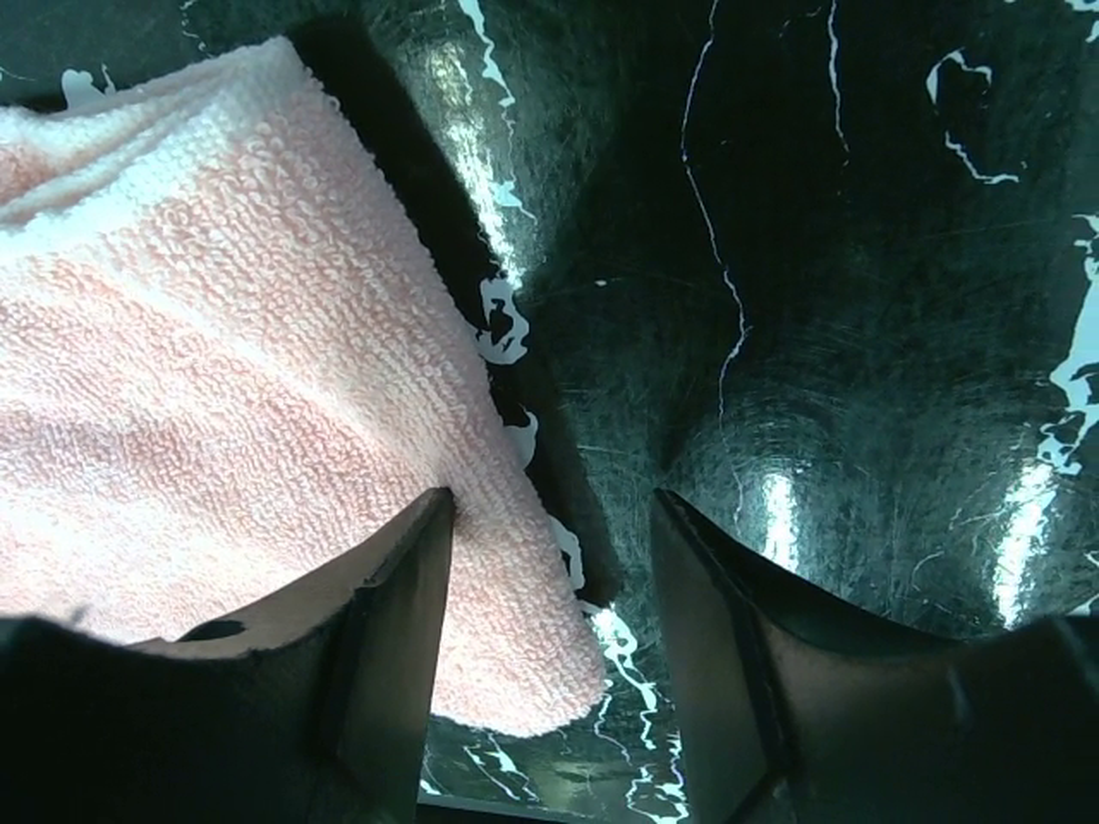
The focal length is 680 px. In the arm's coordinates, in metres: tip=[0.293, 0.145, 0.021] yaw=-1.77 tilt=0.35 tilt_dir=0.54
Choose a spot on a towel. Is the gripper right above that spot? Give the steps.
Towel: at (242, 368)
Where the gripper would land: (562, 468)
Error right in the picture ≈ -0.064 m
Error up in the picture ≈ 0.031 m
Picture right, in the arm's axes = (cos(yaw), sin(yaw)) = (cos(-1.77), sin(-1.77)) = (-0.198, -0.980)
Picture up, in the arm's axes = (-sin(yaw), cos(yaw)) = (0.980, -0.198)
Move = error right × picture right + error up × picture up = -0.064 × (-0.198, -0.980) + 0.031 × (0.980, -0.198) = (0.043, 0.057) m
Target = tip + move = (0.293, 0.145) + (0.043, 0.057) = (0.336, 0.202) m
Length of the move = √(0.043² + 0.057²) = 0.071 m
Lined up (within 0.02 m)? 0.071 ≥ 0.02, so no
